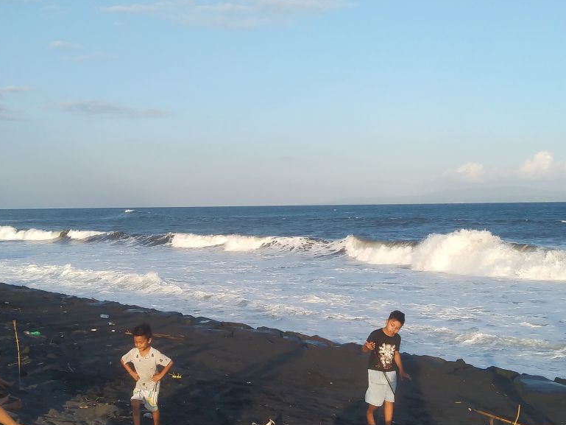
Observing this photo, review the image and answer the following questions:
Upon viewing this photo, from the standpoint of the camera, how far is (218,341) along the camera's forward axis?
36.1ft

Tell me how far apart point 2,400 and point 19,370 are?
152 cm

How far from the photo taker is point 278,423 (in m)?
6.73

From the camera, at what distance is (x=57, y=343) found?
34.1 feet

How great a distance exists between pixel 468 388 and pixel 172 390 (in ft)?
13.6

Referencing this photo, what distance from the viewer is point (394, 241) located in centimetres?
3475

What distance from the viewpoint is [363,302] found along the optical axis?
15.8m

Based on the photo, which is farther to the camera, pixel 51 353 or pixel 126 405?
pixel 51 353

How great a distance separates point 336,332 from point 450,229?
35983mm

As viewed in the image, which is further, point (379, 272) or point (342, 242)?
point (342, 242)

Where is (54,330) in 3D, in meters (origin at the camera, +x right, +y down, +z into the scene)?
(-4.56, 2.35, 11.53)

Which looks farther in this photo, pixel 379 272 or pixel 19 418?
pixel 379 272

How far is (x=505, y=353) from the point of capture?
10495 millimetres

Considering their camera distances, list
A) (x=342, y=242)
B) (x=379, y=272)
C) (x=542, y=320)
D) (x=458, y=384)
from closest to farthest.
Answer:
(x=458, y=384)
(x=542, y=320)
(x=379, y=272)
(x=342, y=242)

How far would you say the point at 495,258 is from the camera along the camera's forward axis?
24.0 meters

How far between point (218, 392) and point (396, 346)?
276cm

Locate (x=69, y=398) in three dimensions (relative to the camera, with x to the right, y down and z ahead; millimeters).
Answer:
(-2699, 2348, 7317)

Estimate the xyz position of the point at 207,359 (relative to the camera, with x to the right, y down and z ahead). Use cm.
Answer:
(-125, 245, 970)

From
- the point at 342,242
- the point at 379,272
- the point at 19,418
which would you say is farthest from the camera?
the point at 342,242

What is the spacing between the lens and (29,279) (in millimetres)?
21325

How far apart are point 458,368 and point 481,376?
0.43 metres

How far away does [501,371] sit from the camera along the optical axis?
29.3 feet

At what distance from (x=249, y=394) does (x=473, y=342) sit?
5.30 meters
